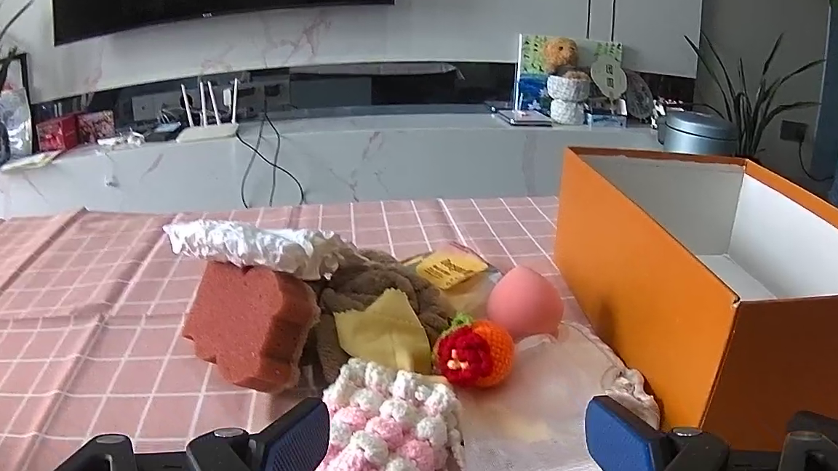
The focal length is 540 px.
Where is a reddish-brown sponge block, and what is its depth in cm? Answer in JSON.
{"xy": [250, 326], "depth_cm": 30.5}
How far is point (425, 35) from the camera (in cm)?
166.7
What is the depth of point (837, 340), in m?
0.247
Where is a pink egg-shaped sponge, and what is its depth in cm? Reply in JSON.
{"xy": [523, 304], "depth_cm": 35.3}
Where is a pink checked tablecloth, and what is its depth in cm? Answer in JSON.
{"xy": [54, 286], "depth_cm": 44.6}
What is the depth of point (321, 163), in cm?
154.8
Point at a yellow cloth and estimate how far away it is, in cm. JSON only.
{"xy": [381, 330], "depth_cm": 33.2}
